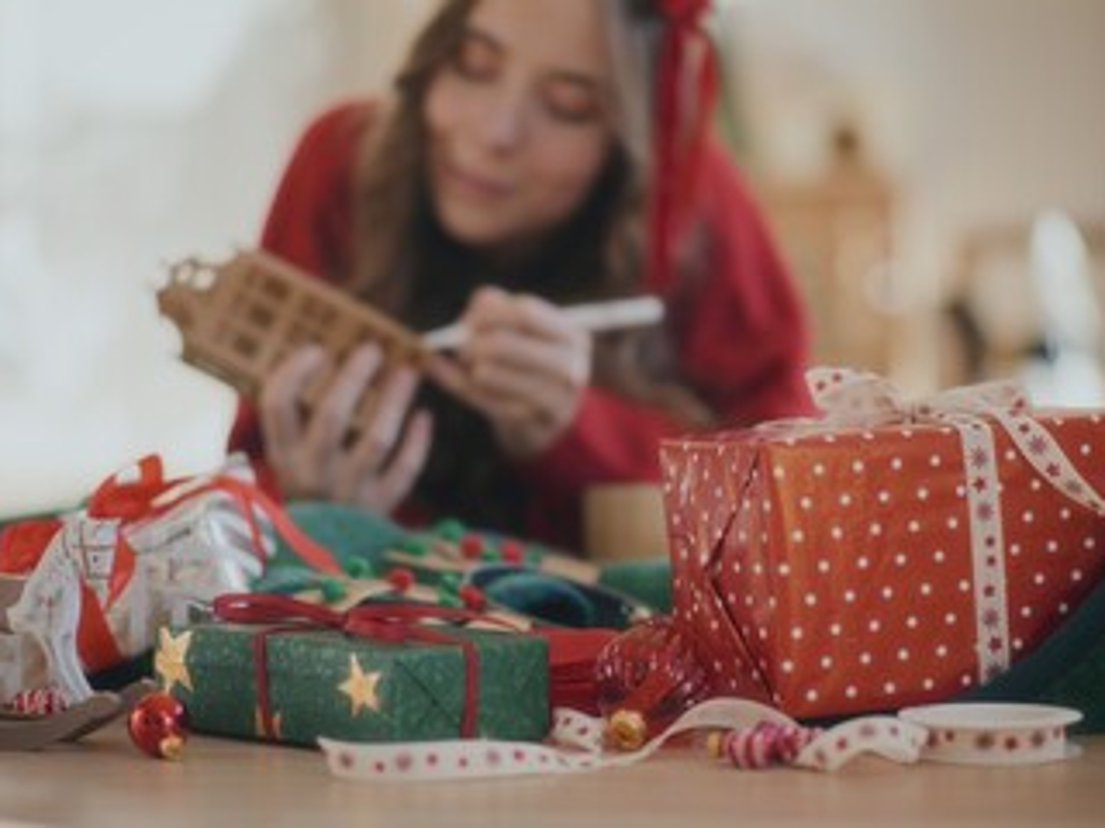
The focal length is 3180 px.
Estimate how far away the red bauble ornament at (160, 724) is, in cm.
109.2
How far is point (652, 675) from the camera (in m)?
1.140
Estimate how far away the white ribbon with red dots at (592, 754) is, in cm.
103.8
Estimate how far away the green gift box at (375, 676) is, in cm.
107.9
